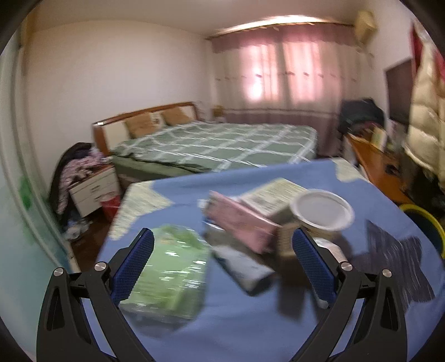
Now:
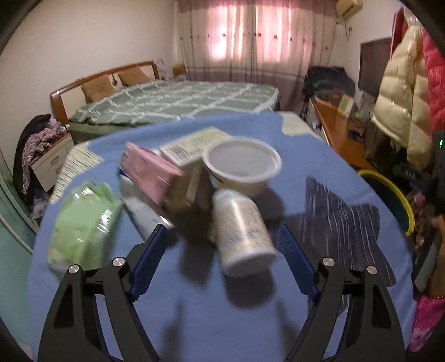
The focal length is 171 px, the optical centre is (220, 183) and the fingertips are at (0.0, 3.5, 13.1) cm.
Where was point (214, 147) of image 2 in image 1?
[299, 200]
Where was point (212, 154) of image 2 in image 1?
[299, 206]
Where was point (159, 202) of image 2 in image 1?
[260, 251]
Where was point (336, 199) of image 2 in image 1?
[388, 237]
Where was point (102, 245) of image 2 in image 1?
[197, 293]
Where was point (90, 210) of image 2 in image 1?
[179, 256]
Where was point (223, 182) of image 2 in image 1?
[311, 231]
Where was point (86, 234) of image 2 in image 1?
[179, 281]
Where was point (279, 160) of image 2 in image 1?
[351, 209]
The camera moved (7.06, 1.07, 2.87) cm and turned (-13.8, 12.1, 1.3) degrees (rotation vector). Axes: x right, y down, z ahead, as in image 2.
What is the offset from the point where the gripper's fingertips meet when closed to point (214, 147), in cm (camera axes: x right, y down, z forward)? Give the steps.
Match in image 1: (299, 200)
Lens distortion: too large to triangulate
Depth by eye ≈ 22.3 cm
Right of the camera = (x - centre x) * depth / focal length = (214 - 220) * 22.3 / 171 = -0.8 cm
Down from the camera = (y - centre y) * depth / focal length = (147 - 183) * 22.3 / 171 = -4.7 cm
From the fingertips = (right, down, depth) - fingertips = (-0.8, -4.7, 22.3) - (0.0, 3.5, 13.1) = (-0.8, -8.2, 9.2) cm
Between the fingers? no
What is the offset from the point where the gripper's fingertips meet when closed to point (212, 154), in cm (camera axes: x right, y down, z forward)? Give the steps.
Match in image 1: (299, 206)
Lens distortion: too large to triangulate
Depth by eye ≈ 21.8 cm
Right of the camera = (x - centre x) * depth / focal length = (212 - 220) * 21.8 / 171 = -1.0 cm
Down from the camera = (y - centre y) * depth / focal length = (154 - 183) * 21.8 / 171 = -3.7 cm
From the fingertips = (right, down, depth) - fingertips = (-1.0, -3.7, 21.8) - (0.0, 3.5, 13.1) = (-1.0, -7.2, 8.7) cm
Between the fingers? no
